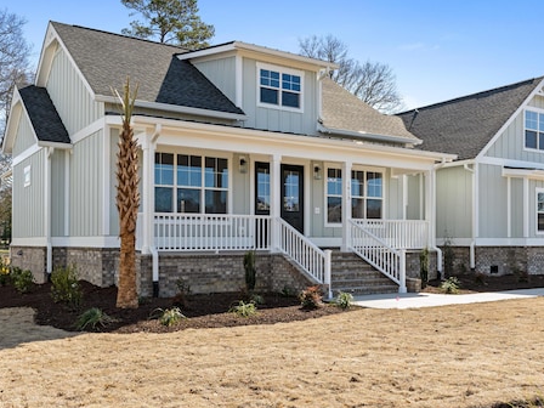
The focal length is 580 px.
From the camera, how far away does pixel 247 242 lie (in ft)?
46.8

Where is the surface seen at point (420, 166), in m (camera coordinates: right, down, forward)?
(4.16, -1.04, 16.29)

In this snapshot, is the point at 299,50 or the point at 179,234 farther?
the point at 299,50

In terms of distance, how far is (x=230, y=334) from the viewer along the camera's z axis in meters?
8.71

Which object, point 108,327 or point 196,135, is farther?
point 196,135

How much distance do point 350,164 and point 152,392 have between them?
10.4 meters

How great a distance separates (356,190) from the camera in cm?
1746

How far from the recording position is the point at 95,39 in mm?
16961

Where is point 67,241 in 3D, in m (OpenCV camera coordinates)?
(-5.43, 0.99, 15.63)

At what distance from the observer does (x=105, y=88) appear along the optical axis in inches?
559

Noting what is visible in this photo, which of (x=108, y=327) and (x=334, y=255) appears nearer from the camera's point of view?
(x=108, y=327)

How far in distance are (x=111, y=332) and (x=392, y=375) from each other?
4725mm

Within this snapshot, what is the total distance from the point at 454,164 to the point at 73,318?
1434 cm

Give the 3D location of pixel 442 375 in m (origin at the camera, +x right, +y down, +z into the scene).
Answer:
(1.82, 1.84, 6.17)

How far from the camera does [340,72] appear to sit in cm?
3666

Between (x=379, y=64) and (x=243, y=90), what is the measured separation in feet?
76.0

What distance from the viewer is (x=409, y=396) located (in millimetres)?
5453

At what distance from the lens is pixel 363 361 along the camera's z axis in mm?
6887

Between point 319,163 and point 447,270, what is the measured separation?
20.4ft

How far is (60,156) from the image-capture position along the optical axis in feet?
52.5

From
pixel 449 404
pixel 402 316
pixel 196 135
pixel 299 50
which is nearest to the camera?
pixel 449 404

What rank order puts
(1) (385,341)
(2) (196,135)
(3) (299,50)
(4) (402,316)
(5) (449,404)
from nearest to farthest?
1. (5) (449,404)
2. (1) (385,341)
3. (4) (402,316)
4. (2) (196,135)
5. (3) (299,50)

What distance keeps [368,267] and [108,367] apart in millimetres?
8896
